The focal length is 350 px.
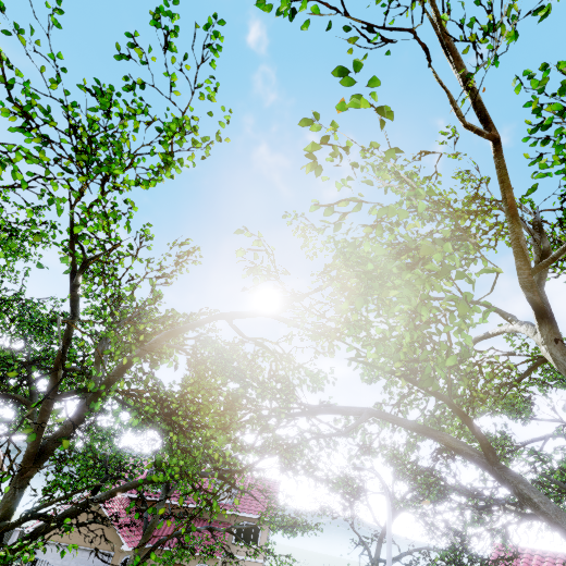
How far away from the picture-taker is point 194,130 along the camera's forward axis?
599 cm

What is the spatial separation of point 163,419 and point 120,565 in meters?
21.4

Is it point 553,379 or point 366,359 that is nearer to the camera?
point 366,359

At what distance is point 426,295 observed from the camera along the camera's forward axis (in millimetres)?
3154

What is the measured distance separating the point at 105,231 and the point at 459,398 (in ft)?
25.1

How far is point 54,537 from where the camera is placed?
75.2ft

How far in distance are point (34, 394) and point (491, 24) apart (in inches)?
521

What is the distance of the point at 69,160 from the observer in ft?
21.7

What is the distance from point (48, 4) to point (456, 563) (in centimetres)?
1382

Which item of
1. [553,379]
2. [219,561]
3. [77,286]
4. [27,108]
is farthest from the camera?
[219,561]

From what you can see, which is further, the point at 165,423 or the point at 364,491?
the point at 364,491

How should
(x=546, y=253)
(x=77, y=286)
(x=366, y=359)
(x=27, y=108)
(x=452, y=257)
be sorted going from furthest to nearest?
(x=366, y=359) → (x=77, y=286) → (x=546, y=253) → (x=27, y=108) → (x=452, y=257)

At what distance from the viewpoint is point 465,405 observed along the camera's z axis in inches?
295

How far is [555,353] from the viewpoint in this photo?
5126mm

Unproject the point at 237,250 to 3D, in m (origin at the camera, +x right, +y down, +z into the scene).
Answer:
(-0.52, -0.37, 4.21)

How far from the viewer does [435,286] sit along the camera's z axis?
2639 millimetres

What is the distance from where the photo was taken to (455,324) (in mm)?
2945

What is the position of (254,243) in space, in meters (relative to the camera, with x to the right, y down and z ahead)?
(-0.35, -0.48, 4.46)

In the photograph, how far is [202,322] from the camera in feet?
30.3

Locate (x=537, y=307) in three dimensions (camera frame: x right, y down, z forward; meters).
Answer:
(4.37, 0.43, 5.72)

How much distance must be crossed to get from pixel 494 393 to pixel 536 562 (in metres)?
19.3

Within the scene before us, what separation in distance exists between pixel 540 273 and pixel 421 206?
5.23 m

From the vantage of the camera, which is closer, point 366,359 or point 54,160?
point 54,160
